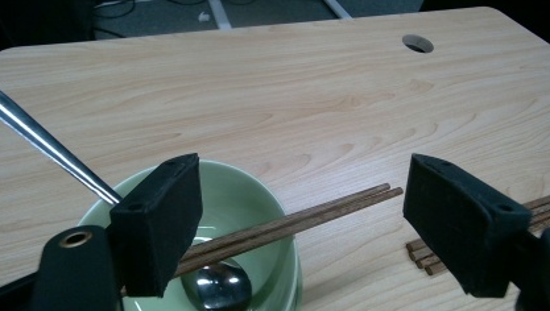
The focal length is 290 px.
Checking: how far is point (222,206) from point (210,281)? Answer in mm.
51 mm.
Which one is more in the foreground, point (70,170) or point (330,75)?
Point (70,170).
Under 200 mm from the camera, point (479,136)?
No.
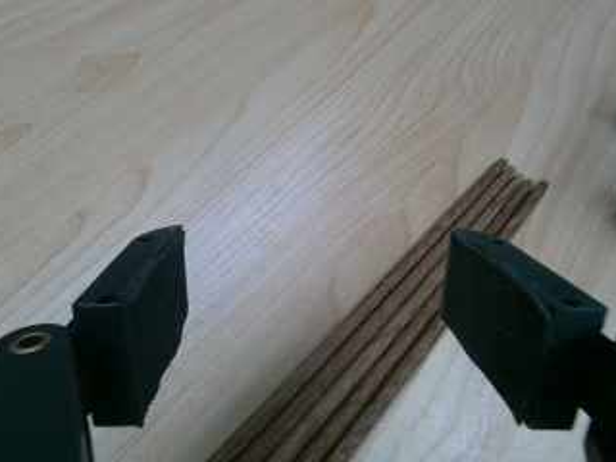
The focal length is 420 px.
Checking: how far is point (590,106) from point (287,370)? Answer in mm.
229 mm.
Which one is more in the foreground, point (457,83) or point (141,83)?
Point (141,83).
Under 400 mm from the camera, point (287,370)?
Yes.
